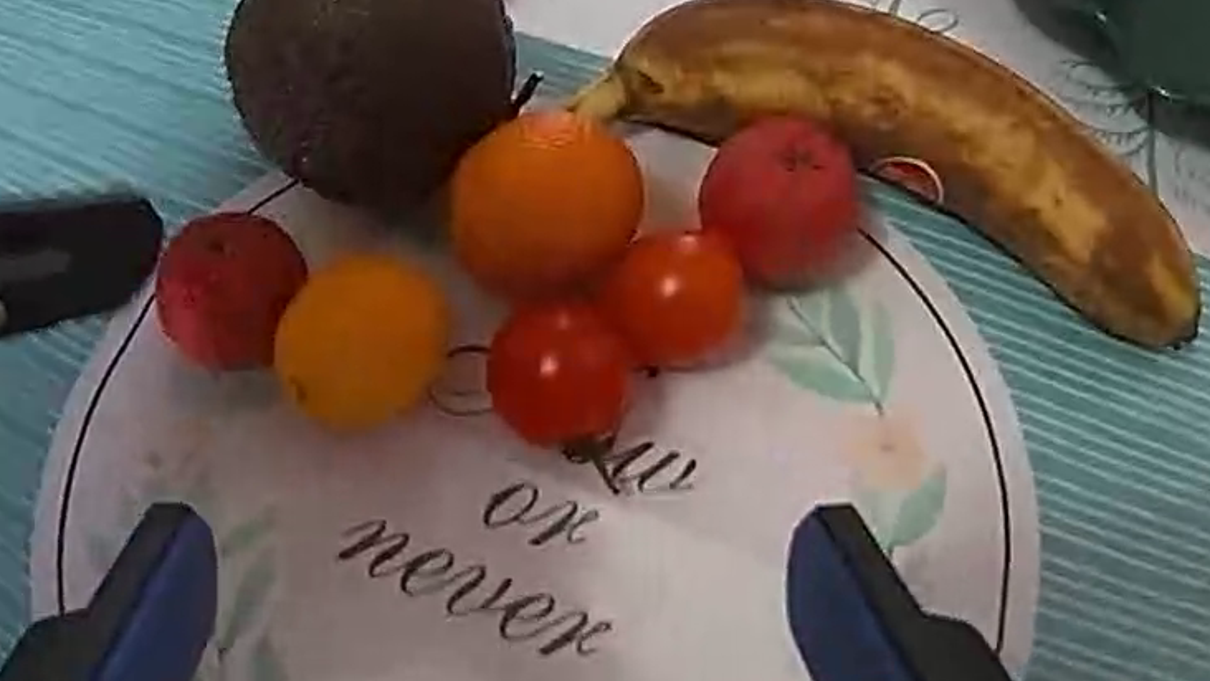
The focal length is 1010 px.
<question>If a detector's box for the brown-spotted banana located at (924, 109) landed squarely on the yellow fruit located at (364, 334), is the box displaced to the right or left of where it belongs?</question>
<answer>Left.</answer>
<question>Working rightmost-first in the camera view, which should be grasped before the other, the yellow fruit located at (364, 334) or the brown-spotted banana located at (924, 109)?</question>
<answer>The brown-spotted banana.</answer>
